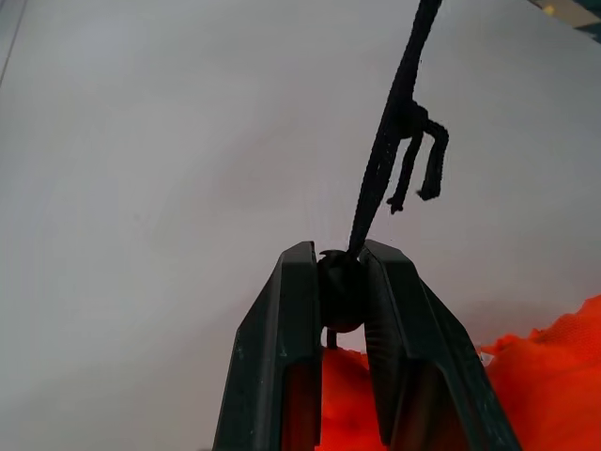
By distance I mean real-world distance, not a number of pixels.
Now find how far pixel [371, 202] is from pixel [395, 404]. Reply in plain English.
Just about 4.5 centimeters.
Please determine whether pixel [146, 243] is closer to the camera than pixel [371, 202].
no
I'm trying to tell which is farther from the camera, pixel [272, 132] or pixel [574, 348]. Reply in plain English.
The more distant is pixel [272, 132].
From the camera, how far is pixel [313, 420]? Reply in plain English.
I'd estimate 6.6 centimeters.
